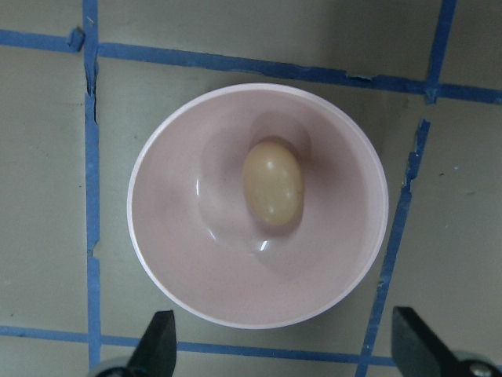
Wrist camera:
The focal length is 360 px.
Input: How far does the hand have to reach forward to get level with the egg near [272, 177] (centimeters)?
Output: roughly 7.3 cm
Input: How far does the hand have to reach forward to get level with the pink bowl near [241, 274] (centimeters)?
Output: roughly 9.0 cm
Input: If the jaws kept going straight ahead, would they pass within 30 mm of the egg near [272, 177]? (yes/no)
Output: no
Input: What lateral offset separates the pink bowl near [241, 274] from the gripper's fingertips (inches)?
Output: left: 0.8 in
